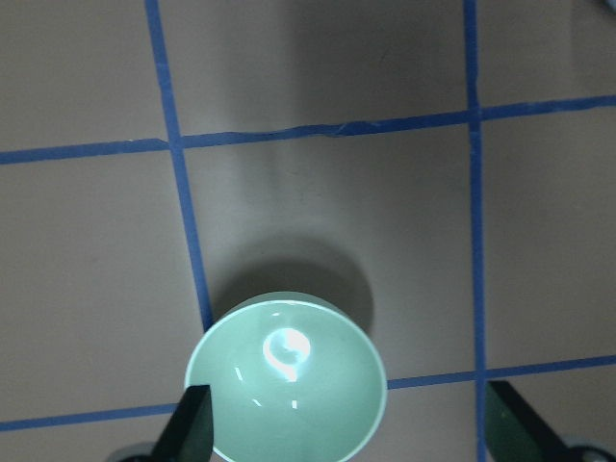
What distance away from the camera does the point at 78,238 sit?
364 mm

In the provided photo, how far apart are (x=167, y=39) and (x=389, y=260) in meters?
0.24

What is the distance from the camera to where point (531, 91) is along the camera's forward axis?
0.35 m

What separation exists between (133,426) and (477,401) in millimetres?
318

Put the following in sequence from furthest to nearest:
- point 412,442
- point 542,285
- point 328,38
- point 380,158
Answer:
point 412,442 → point 542,285 → point 380,158 → point 328,38

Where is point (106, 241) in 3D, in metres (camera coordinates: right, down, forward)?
(-0.170, 0.009, 0.366)

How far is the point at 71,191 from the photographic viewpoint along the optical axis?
0.35 meters

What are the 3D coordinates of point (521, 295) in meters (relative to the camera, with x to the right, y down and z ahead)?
(0.181, 0.059, 0.397)

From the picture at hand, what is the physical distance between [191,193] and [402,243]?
17.9cm

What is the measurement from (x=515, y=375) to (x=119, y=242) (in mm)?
369

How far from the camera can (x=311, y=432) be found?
37.2cm

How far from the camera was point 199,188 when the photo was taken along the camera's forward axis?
35.8cm

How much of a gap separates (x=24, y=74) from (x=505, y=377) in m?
0.47

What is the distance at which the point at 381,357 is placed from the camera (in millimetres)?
409

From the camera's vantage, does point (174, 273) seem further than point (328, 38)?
Yes

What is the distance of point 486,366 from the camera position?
0.41 m

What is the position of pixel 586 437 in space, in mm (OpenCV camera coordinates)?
(264, 203, 437)

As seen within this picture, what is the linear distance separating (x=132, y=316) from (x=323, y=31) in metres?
0.28

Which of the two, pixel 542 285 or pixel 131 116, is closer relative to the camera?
pixel 131 116

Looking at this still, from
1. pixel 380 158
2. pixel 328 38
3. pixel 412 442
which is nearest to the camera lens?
pixel 328 38

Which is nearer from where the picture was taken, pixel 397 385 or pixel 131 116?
pixel 131 116

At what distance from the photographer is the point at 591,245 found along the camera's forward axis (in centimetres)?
38.8

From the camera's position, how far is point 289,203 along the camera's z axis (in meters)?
0.36
